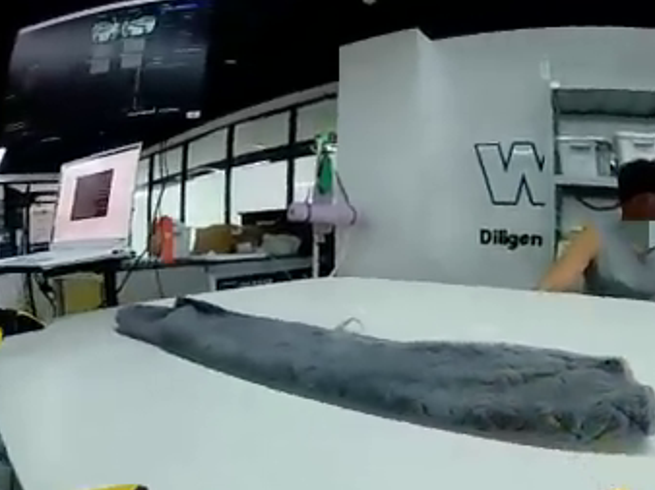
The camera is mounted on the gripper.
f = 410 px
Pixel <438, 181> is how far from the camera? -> I'd say 3.15m.
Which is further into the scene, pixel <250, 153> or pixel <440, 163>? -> Pixel <250, 153> is the more distant one.
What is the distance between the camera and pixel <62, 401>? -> That's 0.34m.
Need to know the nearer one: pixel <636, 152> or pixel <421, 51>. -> Pixel <636, 152> is nearer.
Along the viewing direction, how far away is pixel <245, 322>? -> It's 0.59m away.
